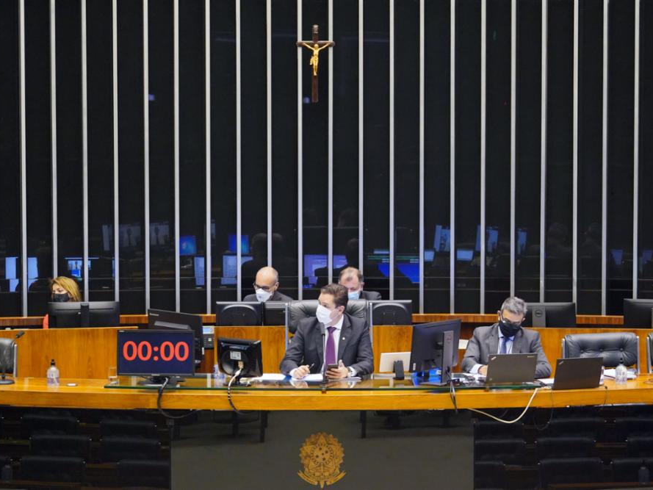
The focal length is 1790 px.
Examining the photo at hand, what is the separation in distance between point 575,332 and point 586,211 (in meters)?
5.42

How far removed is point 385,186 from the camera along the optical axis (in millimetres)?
19376

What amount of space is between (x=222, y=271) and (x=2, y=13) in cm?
357

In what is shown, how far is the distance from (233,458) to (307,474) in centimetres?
40

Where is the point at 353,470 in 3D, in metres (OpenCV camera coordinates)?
(0.14, 1.18, 9.38)

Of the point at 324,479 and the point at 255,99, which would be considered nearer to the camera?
the point at 324,479

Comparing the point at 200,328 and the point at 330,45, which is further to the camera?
the point at 330,45

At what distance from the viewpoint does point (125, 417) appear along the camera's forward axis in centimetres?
967

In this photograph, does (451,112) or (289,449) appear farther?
(451,112)

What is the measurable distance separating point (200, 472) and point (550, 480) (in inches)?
74.7

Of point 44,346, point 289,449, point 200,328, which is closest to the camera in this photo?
point 289,449

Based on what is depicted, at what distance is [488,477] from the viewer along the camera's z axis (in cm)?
952

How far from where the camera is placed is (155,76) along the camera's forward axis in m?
19.1

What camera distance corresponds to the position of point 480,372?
10813 mm

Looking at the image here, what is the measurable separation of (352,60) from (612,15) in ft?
9.13

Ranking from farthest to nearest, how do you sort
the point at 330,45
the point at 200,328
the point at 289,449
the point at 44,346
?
the point at 330,45
the point at 44,346
the point at 200,328
the point at 289,449

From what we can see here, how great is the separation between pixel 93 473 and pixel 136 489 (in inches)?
12.4

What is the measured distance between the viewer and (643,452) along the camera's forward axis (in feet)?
32.7

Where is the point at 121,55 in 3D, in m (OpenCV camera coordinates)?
(-2.17, -2.01, 19.03)

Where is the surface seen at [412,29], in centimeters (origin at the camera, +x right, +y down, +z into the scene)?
(92, -230, 1920)

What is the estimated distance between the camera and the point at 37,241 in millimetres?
18981

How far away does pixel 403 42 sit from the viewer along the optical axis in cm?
1924

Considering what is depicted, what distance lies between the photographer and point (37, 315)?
18.9 metres
